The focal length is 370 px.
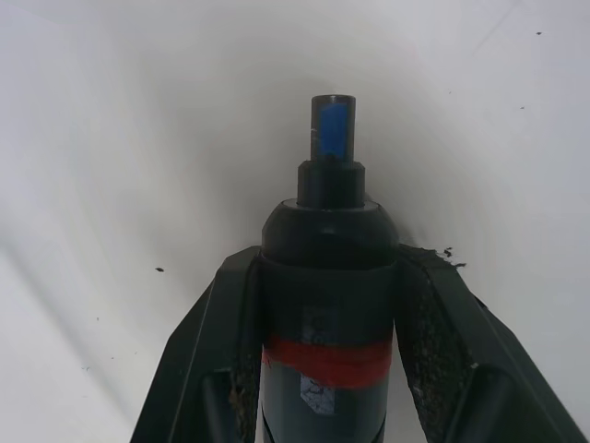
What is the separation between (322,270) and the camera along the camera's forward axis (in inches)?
2.99

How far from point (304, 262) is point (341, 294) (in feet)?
0.03

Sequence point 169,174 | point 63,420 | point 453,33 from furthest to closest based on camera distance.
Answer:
point 63,420 → point 169,174 → point 453,33

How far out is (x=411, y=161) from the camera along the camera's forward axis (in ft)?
0.30

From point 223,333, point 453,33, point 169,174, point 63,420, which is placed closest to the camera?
point 223,333

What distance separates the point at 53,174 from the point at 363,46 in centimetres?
10.2

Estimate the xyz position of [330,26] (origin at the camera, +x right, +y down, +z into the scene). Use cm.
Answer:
(0.9, -4.9, 8.9)

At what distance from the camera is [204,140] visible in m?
0.10

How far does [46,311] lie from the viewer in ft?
0.43

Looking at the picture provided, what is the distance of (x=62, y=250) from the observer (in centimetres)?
12.2

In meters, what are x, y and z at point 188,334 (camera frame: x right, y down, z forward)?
(-0.019, 0.020, 0.067)

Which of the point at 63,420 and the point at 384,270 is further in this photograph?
the point at 63,420

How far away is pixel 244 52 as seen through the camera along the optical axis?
0.310ft

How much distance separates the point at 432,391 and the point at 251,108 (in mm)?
78

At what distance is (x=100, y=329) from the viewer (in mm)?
126

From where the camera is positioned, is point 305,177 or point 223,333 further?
point 305,177

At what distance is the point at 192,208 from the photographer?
10.7 centimetres

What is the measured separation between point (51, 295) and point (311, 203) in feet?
0.34

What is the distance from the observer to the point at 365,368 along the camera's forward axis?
7.9 centimetres

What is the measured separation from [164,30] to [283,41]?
3.4 centimetres

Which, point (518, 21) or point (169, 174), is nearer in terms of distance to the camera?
point (518, 21)

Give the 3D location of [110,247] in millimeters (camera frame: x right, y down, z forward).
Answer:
(-60, 8, 117)
